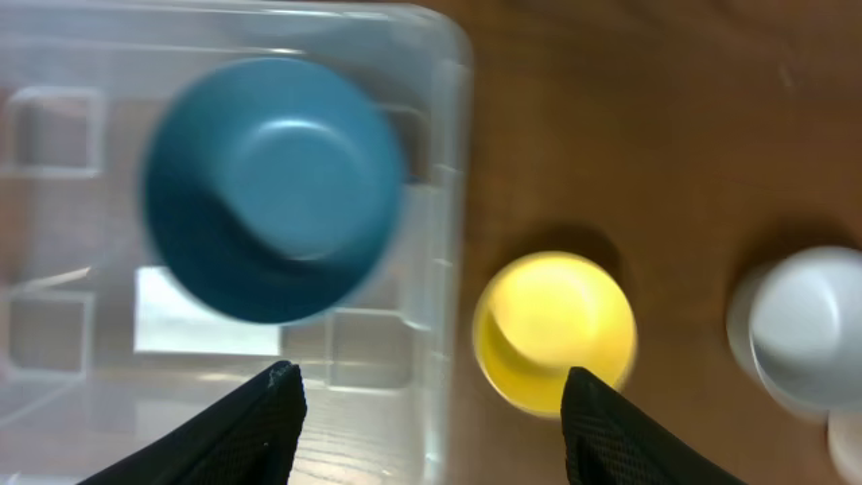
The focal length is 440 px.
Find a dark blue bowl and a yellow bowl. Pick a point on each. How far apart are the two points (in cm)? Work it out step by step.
Dark blue bowl: at (274, 167), depth ≈ 34.0 cm
Yellow bowl: at (555, 318), depth ≈ 36.7 cm
Offset across the image ≈ 25.8 cm
Depth offset = 36.7 − 34.0 = 2.7 cm
Straight-line distance = √(offset across the image² + depth offset²) = √(25.8² + 2.7²) = 25.9 cm
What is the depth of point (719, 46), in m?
0.36
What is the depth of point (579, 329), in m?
0.37
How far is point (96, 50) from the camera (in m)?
0.37
